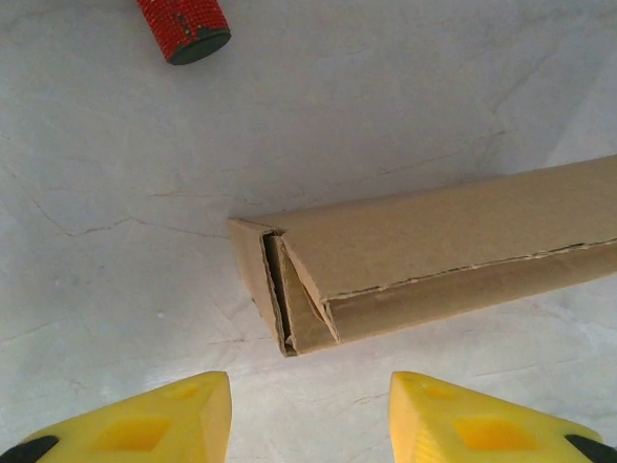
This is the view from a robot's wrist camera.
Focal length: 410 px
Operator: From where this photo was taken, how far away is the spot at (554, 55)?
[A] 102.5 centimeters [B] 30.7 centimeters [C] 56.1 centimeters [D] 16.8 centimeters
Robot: B
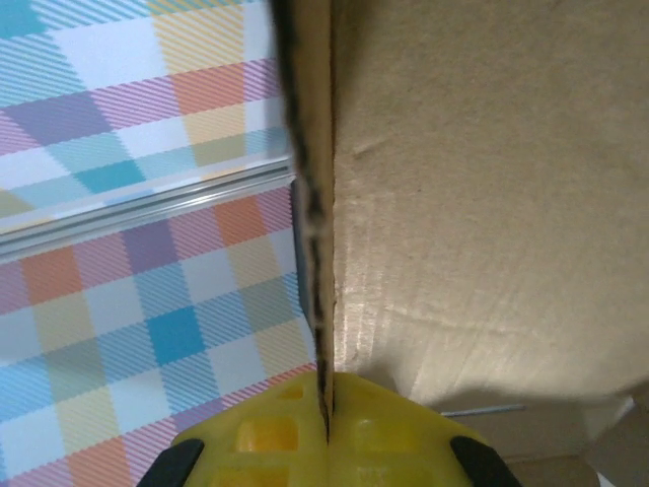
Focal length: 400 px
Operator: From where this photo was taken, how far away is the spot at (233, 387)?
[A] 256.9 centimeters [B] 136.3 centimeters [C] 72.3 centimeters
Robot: C
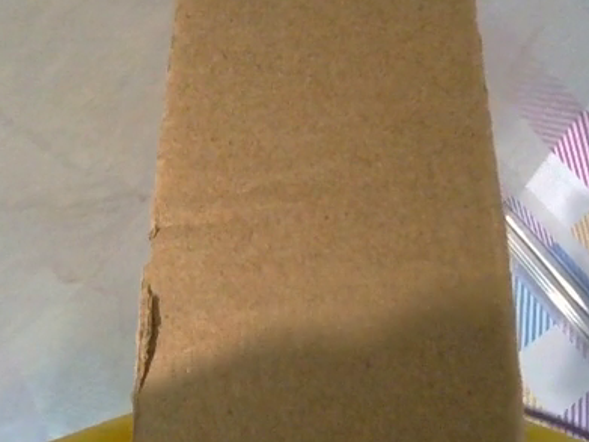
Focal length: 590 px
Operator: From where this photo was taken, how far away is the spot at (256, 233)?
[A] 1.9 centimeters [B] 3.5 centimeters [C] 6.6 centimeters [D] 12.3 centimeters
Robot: C
